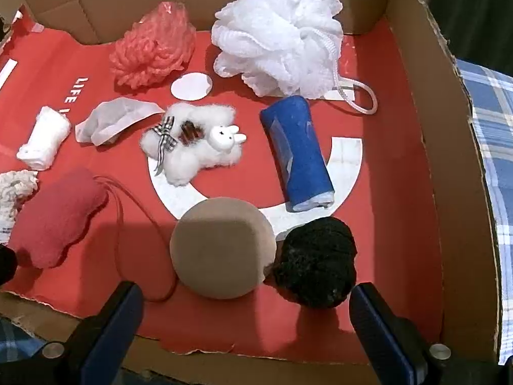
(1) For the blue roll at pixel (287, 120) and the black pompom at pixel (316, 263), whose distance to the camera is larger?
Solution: the blue roll
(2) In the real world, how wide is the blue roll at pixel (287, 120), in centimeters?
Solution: 2.5cm
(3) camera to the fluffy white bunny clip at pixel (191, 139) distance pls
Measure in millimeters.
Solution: 183mm
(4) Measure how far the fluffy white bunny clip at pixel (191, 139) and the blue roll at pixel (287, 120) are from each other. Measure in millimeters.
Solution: 58mm
